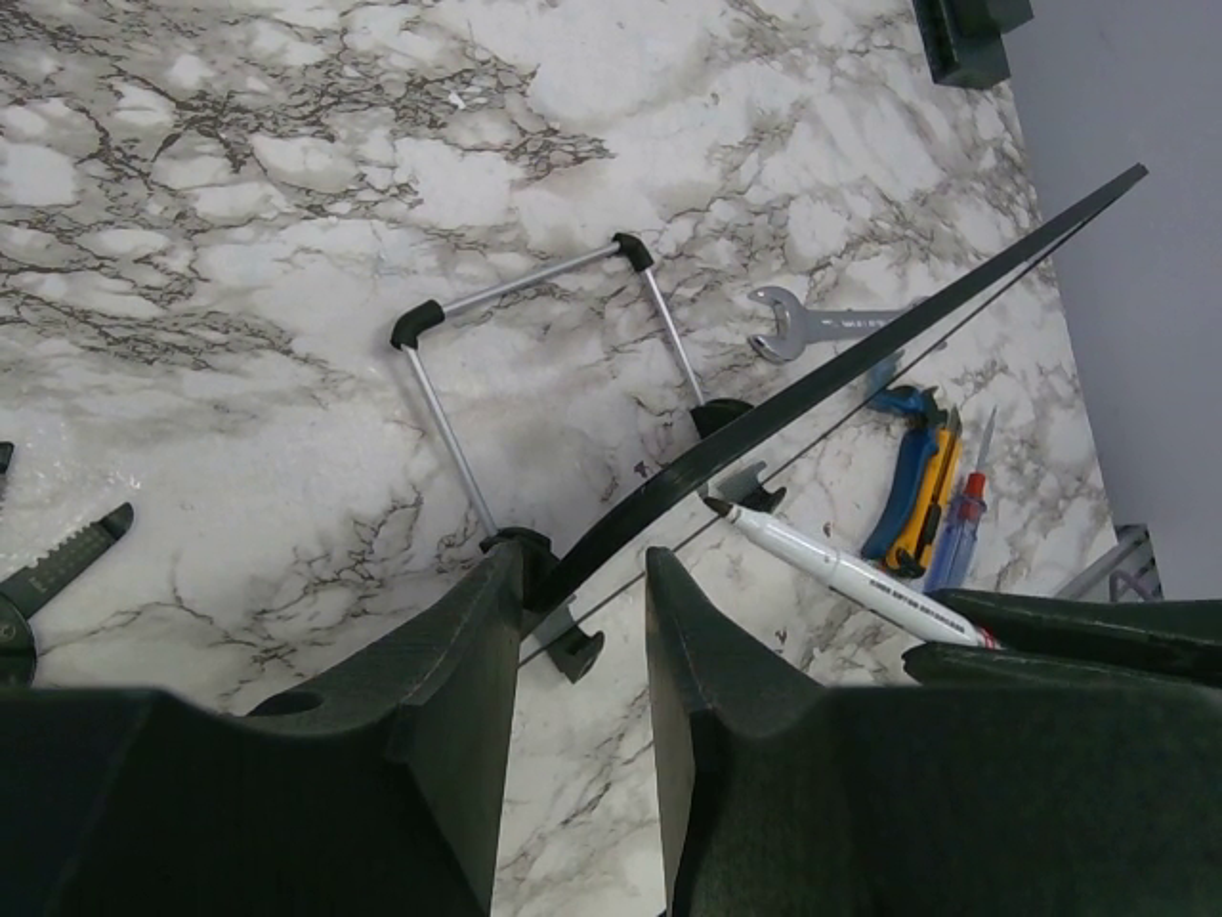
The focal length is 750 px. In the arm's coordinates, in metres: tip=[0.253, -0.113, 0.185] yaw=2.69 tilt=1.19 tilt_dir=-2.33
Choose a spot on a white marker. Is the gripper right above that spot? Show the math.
White marker: at (930, 621)
Going straight down, the gripper lands at: (326, 592)
Gap right in the image ≈ 0.091 m
Gap up in the image ≈ -0.011 m
Image right, in the arm's axes = (cos(yaw), sin(yaw)) = (cos(2.69), sin(2.69)) = (-0.900, 0.436)
Image up, in the arm's axes = (-sin(yaw), cos(yaw)) = (-0.436, -0.900)
Move = gap right * image right + gap up * image up = 0.091 * (-0.900, 0.436) + (-0.011) * (-0.436, -0.900) = (-0.077, 0.050) m
Target = tip + move = (0.253, -0.113) + (-0.077, 0.050) = (0.176, -0.063) m
Length of the move = sqrt((-0.077)^2 + 0.050^2) = 0.092 m
Lined up (within 0.02 m)? 0.092 >= 0.02, so no
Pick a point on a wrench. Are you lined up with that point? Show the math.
Wrench: at (804, 325)
Going straight down, the gripper lands at: (326, 592)
Gap right in the image ≈ 0.280 m
Gap up in the image ≈ 0.176 m
Image right, in the arm's axes = (cos(yaw), sin(yaw)) = (cos(2.69), sin(2.69)) = (-0.900, 0.436)
Image up, in the arm's axes = (-sin(yaw), cos(yaw)) = (-0.436, -0.900)
Move = gap right * image right + gap up * image up = 0.280 * (-0.900, 0.436) + 0.176 * (-0.436, -0.900) = (-0.329, -0.036) m
Target = tip + move = (0.253, -0.113) + (-0.329, -0.036) = (-0.076, -0.149) m
Length of the move = sqrt((-0.329)^2 + (-0.036)^2) = 0.331 m
Lined up (within 0.02 m)? 0.331 >= 0.02, so no
